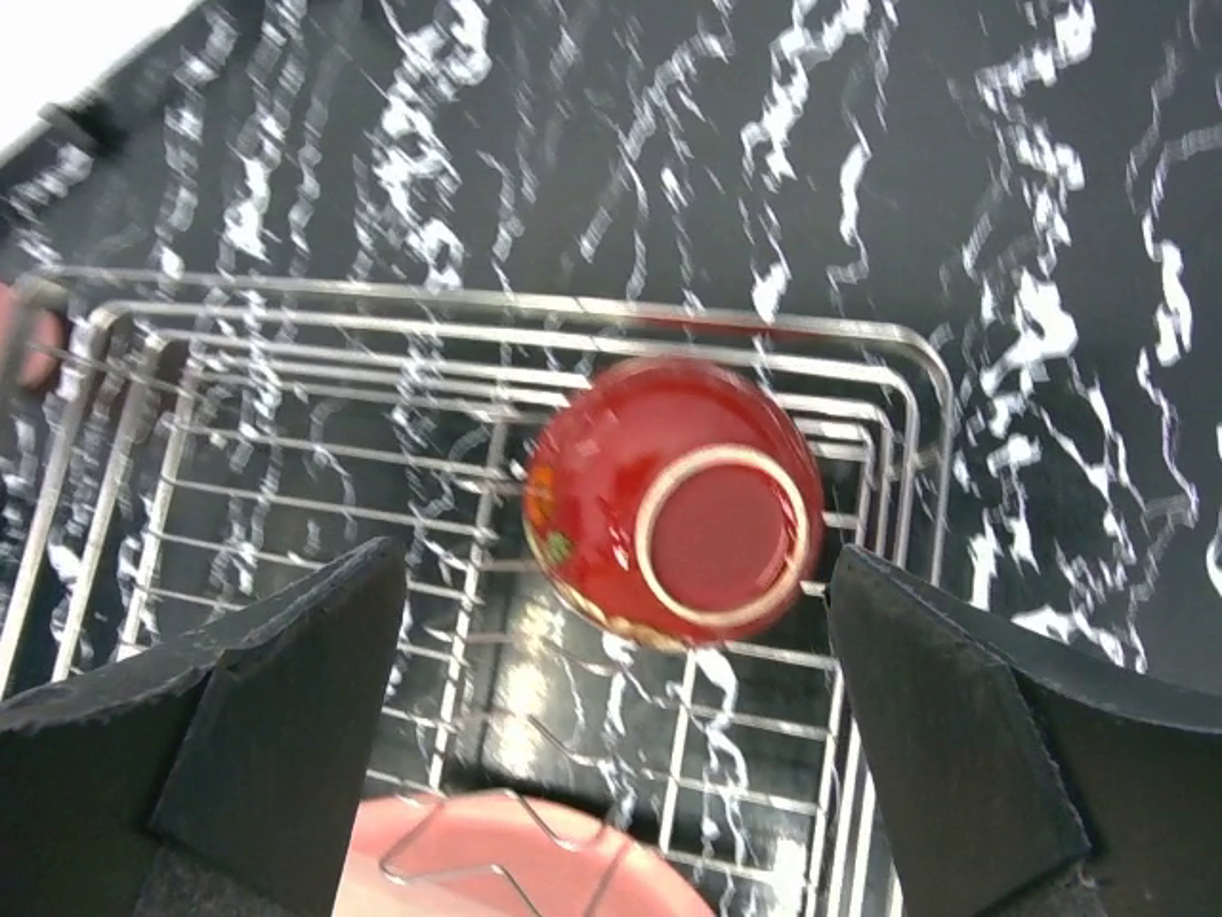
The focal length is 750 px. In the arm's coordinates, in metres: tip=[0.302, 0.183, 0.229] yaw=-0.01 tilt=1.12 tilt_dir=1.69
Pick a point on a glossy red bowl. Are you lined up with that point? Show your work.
Glossy red bowl: at (671, 501)
Where the gripper would land if it went straight down: (692, 594)
Error right in the picture ~ -0.004 m
Error up in the picture ~ 0.029 m
Picture right, in the arm's axes = (cos(yaw), sin(yaw)) = (cos(-0.01), sin(-0.01)) = (1.000, -0.010)
Picture up, in the arm's axes = (-sin(yaw), cos(yaw)) = (0.010, 1.000)
Move = error right * picture right + error up * picture up = -0.004 * (1.000, -0.010) + 0.029 * (0.010, 1.000) = (-0.004, 0.029) m
New position = tip + move = (0.302, 0.183) + (-0.004, 0.029) = (0.298, 0.212) m
Distance to move = sqrt((-0.004)**2 + 0.029**2) = 0.029 m
Lined up (within 0.02 m)? 0.029 >= 0.02, so no
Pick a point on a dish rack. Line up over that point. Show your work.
Dish rack: at (251, 316)
Where the gripper would land if it went straight down: (692, 594)
Error right in the picture ~ -0.276 m
Error up in the picture ~ 0.174 m
Picture right, in the arm's axes = (cos(yaw), sin(yaw)) = (cos(-0.01), sin(-0.01)) = (1.000, -0.010)
Picture up, in the arm's axes = (-sin(yaw), cos(yaw)) = (0.010, 1.000)
Move = error right * picture right + error up * picture up = -0.276 * (1.000, -0.010) + 0.174 * (0.010, 1.000) = (-0.274, 0.177) m
New position = tip + move = (0.302, 0.183) + (-0.274, 0.177) = (0.028, 0.360) m
Distance to move = sqrt((-0.274)**2 + 0.177**2) = 0.326 m
Lined up before the move (within 0.02 m)? 0.326 >= 0.02, so no
